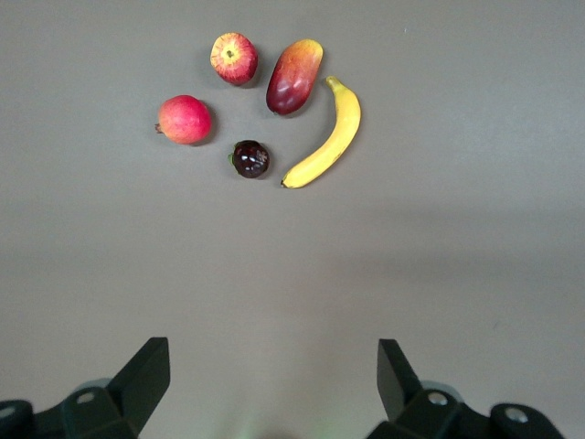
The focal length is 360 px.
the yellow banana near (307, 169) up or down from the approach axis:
up
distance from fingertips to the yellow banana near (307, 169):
0.428 meters
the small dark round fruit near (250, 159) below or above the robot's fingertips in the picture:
above
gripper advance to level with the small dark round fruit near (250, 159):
0.404 meters
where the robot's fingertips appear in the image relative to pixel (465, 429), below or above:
above
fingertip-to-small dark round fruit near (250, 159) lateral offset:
left 0.060 meters
